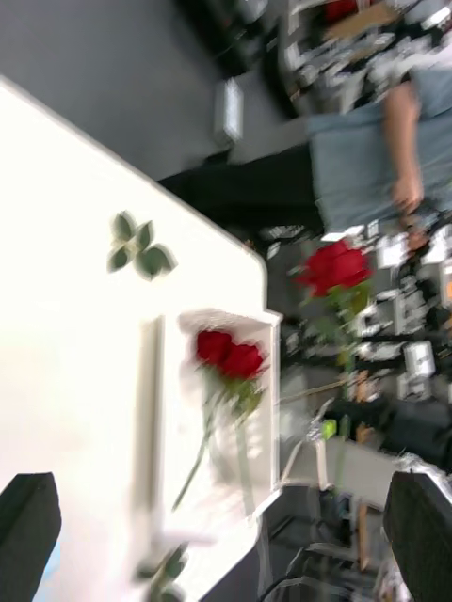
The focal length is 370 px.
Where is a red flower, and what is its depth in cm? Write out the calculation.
Pixel: (212, 348)
Edges: (214, 330), (214, 365)
Size in pixels = 365 - 330 = 35 px
Real size ≈ 6.3 cm
Depth = focal length * real size / size in pixels = 370 * 6.3 / 35 = 66.6 cm
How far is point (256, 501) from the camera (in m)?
0.68
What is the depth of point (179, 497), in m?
0.62
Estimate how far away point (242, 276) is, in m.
0.92
